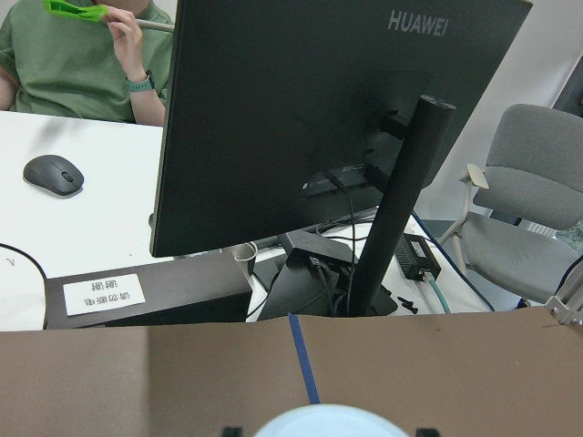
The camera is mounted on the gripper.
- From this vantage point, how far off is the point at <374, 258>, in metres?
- 0.540m.
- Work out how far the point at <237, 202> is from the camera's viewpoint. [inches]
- 17.9in.
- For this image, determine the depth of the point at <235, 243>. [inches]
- 19.5in.
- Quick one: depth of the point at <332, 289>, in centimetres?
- 60.8cm.
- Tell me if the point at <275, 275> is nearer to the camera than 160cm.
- Yes.
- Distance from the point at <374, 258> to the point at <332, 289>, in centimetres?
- 9.8cm.
